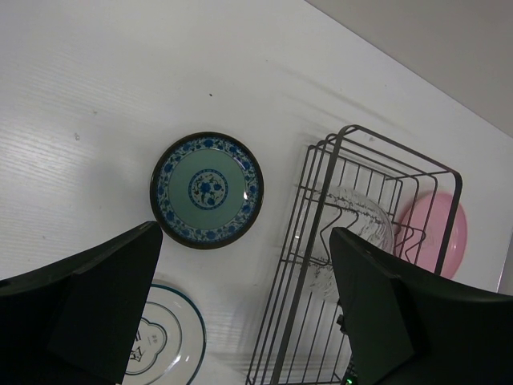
farthest of the pink plate at (x=430, y=248) and the dish rack - The pink plate.
width (the small teal-blue patterned plate at (x=207, y=180)) - 149 mm.
real distance the dish rack at (x=301, y=348) to the small teal-blue patterned plate at (x=207, y=180) - 318 mm.
the small teal-blue patterned plate at (x=207, y=180) distance from viewpoint - 412 mm.
